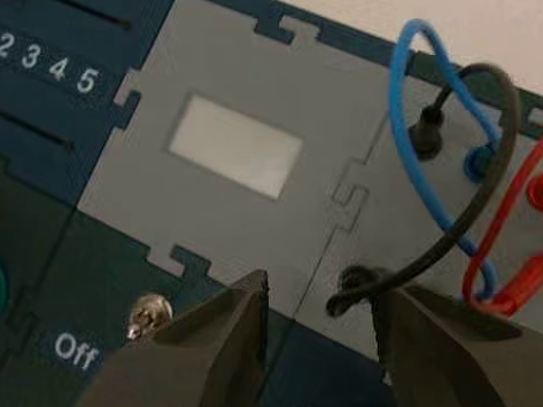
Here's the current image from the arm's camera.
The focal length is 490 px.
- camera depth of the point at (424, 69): 7 inches
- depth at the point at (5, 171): 8 inches
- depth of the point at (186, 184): 8 inches
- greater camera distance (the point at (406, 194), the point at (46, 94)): the point at (46, 94)
